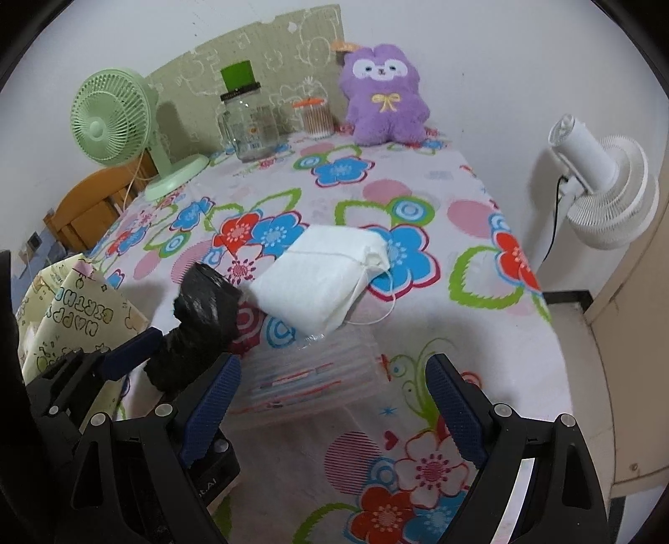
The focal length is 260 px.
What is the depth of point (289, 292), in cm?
16.3
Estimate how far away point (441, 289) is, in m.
0.173
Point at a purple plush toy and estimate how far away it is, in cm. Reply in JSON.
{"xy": [379, 82], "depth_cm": 30.2}
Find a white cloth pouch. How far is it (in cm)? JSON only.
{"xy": [310, 288], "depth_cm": 16.0}
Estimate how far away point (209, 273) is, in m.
0.146
